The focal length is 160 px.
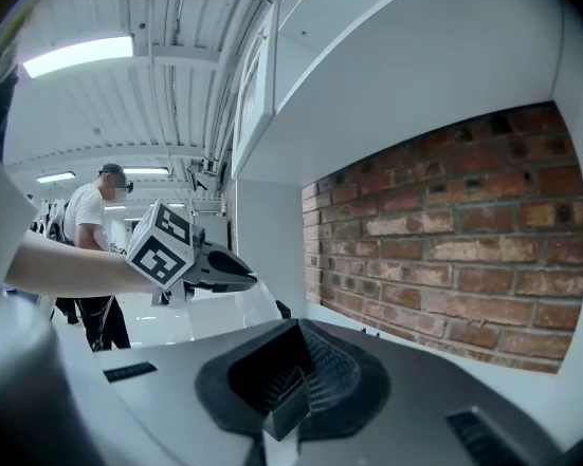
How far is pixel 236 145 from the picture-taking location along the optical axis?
0.43 meters

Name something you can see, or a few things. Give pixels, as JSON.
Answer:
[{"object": "tissue", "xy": [258, 304]}]

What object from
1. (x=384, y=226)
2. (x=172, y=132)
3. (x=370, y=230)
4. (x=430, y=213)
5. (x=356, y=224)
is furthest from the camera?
(x=172, y=132)

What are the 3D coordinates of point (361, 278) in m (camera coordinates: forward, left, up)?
(0.434, -0.205, -0.133)

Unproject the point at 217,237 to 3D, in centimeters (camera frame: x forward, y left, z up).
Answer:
(223.2, 108.8, -5.5)

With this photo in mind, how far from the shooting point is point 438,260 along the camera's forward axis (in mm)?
256

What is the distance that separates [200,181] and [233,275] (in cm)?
354.4

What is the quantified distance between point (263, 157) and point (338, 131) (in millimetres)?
179

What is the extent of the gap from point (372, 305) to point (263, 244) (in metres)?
0.37

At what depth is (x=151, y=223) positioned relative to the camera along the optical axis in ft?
0.46

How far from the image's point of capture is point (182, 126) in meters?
1.92

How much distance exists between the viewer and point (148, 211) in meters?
0.17

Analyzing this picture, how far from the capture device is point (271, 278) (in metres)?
0.50

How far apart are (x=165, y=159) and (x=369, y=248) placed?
3.67 metres

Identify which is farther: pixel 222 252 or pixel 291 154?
pixel 291 154

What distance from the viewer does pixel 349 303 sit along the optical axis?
467 millimetres

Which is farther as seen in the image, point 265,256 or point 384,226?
point 265,256

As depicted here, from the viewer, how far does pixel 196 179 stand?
9.968 ft
